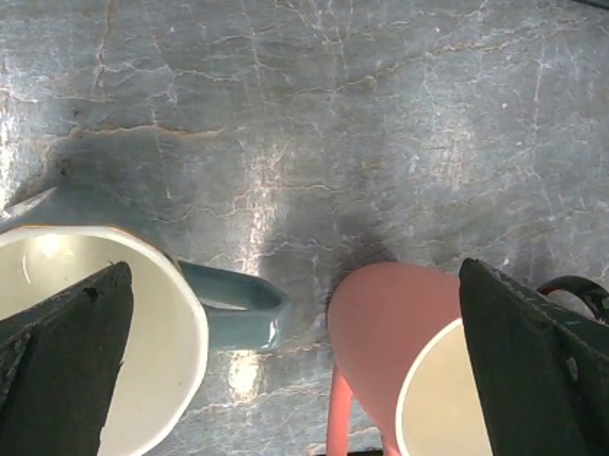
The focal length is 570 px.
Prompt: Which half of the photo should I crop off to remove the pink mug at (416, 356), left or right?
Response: Right

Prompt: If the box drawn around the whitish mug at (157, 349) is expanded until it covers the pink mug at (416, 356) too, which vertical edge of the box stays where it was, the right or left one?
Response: Left

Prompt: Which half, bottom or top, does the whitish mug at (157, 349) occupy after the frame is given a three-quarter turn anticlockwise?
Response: Top

